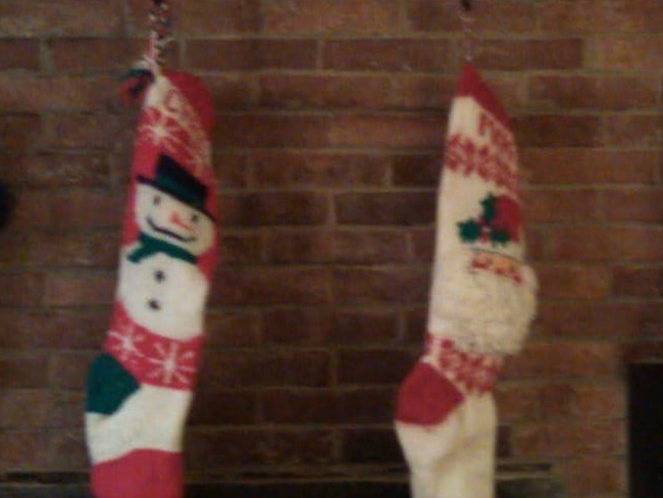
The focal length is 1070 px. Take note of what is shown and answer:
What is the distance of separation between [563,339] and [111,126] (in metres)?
0.79

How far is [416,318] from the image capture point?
1.69 meters

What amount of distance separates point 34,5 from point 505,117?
76 centimetres

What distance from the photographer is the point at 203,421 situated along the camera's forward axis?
170 cm

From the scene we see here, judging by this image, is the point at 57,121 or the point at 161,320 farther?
the point at 57,121

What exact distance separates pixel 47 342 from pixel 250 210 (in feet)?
1.22

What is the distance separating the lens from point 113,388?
4.78ft

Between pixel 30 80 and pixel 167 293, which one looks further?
pixel 30 80

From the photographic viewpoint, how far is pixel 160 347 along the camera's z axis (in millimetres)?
1459

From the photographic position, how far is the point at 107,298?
1719 mm

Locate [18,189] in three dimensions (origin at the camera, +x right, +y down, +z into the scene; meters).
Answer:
(-0.48, -0.09, 1.73)

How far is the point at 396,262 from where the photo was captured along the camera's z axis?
5.57 ft

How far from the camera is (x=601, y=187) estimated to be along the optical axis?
169 cm

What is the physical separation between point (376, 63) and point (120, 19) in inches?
16.1

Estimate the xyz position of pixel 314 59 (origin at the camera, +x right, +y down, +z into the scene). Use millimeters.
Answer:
(-25, -302, 1714)

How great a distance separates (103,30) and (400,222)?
1.83ft

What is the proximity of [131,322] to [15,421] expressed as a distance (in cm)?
37

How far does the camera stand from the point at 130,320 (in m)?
1.47

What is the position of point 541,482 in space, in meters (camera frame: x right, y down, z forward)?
(0.33, 0.37, 1.68)

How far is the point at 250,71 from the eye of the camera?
1.72 metres
